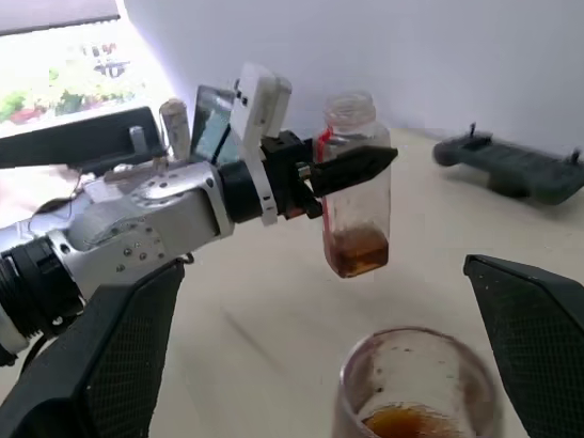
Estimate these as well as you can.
Find the difference in distance from the camera, the upright bottle near (356, 188) versus the surface at (152, 238). I need it in meters. Round it. Answer in a sentence. -> It's 0.05 m deeper.
Find the difference in distance from the camera, the surface at (387, 158) versus the surface at (347, 396). I need it in meters. Round it. Answer in a sentence. -> It's 0.17 m deeper.
Find the difference in distance from the camera, the surface at (414, 330) versus the surface at (574, 310). I need it in meters. Round it. Answer in a sentence. -> It's 0.11 m deeper.
Does the surface at (88, 209) sit beyond the 0.5 m mark from the camera? -> No.
At what distance from the camera does the surface at (183, 248) appear? I need it in meters. Round it. Tell me briefly. -> Looks like 0.32 m.
